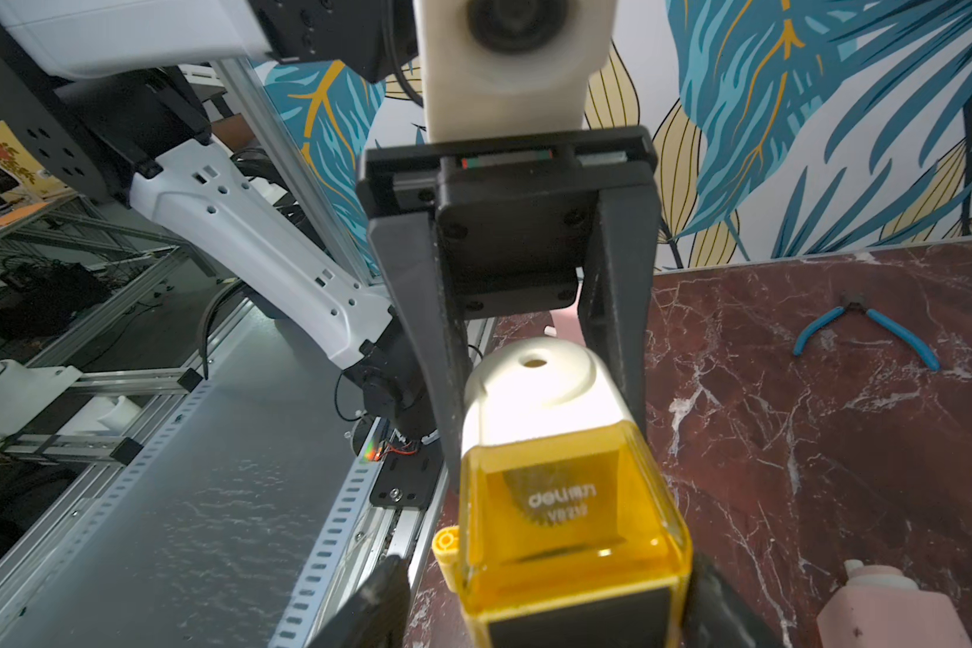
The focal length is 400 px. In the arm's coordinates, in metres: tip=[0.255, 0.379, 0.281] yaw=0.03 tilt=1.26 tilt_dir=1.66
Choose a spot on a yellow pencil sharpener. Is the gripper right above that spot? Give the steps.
Yellow pencil sharpener: at (563, 557)
Where the gripper would land: (542, 573)
Gap right in the picture ≈ 0.008 m
Gap up in the picture ≈ -0.004 m
Picture right, in the arm's axes = (cos(yaw), sin(yaw)) = (cos(0.03), sin(0.03)) = (1.000, 0.030)
Picture up, in the arm's axes = (-sin(yaw), cos(yaw)) = (-0.030, 1.000)
Move = gap right · picture right + gap up · picture up = 0.008 · (1.000, 0.030) + (-0.004) · (-0.030, 1.000) = (0.008, -0.004) m
Target = tip + move = (0.255, 0.379) + (0.008, -0.004) = (0.263, 0.375) m
Distance to move = √(0.008² + (-0.004)²) = 0.009 m
Lined up (within 0.02 m)? 0.009 < 0.02, so yes
